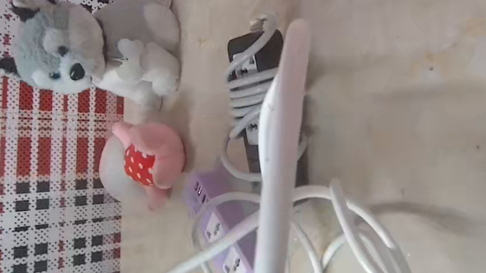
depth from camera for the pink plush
21.7 inches

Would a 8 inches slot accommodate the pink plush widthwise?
yes

